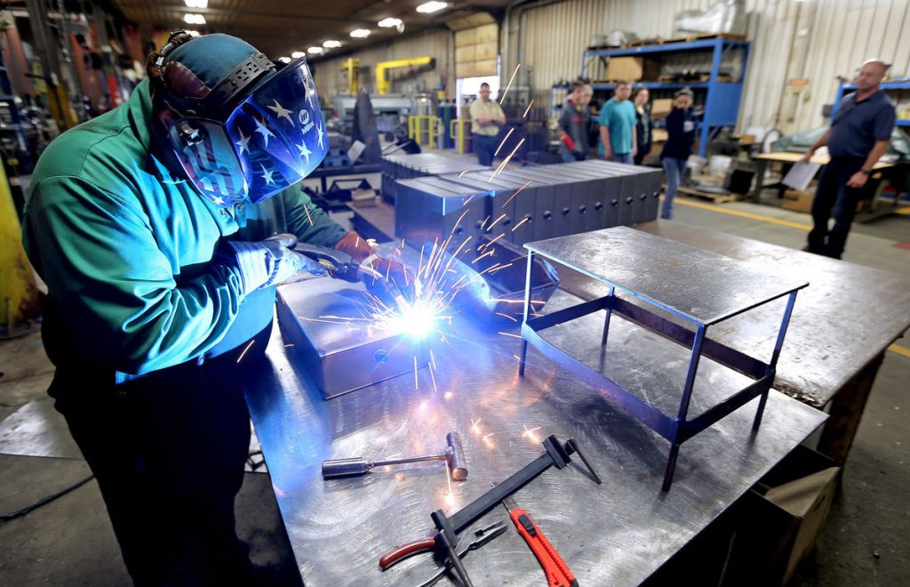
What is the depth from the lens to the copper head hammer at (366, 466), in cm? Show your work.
Edges: (322, 462), (466, 462)
Actual size across the line of sight ≈ 32.1 cm
Apparent size = 466 − 322 = 144 px
Focal length ≈ 480 px
Depth = focal length × actual size / apparent size = 480 × 32.1 / 144 = 107.0 cm
